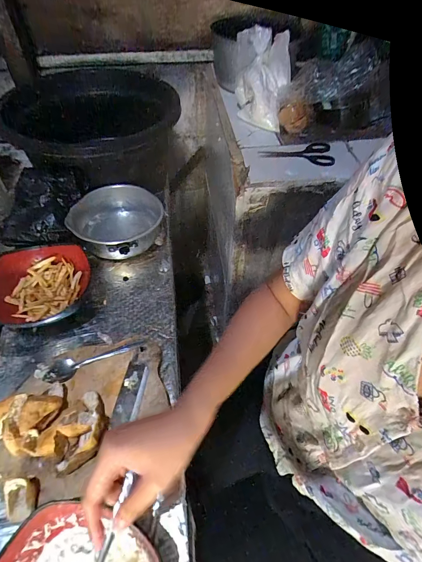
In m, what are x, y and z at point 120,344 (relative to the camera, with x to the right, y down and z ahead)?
(-0.156, 0.109, 0.531)

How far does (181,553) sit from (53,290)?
1.502ft

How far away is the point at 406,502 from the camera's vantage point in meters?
0.236

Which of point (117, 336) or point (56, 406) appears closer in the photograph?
point (56, 406)

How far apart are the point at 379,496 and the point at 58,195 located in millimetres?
697

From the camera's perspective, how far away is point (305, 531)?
445 millimetres

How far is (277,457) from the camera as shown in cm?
46.8

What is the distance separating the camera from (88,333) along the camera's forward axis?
22.18 inches

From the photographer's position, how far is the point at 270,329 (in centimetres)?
43.4

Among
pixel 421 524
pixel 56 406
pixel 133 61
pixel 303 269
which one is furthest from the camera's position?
pixel 133 61

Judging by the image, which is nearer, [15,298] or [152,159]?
[15,298]

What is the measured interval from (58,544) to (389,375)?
0.413m

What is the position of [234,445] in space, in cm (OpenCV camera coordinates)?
(4.0, 28.4, 53.4)

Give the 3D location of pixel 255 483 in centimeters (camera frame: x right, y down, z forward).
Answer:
(7.1, 32.5, 49.7)

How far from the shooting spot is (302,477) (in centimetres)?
42.7

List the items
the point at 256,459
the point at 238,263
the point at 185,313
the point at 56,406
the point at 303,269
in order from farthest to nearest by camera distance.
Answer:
the point at 185,313 > the point at 238,263 > the point at 256,459 > the point at 56,406 > the point at 303,269

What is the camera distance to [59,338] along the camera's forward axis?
1.827ft

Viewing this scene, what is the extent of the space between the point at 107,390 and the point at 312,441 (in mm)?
306

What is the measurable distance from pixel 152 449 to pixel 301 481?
0.868 ft

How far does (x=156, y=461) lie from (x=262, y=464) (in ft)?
1.004

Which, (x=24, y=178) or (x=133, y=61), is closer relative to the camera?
(x=24, y=178)

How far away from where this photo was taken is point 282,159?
0.638 metres

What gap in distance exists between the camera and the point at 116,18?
87.3cm
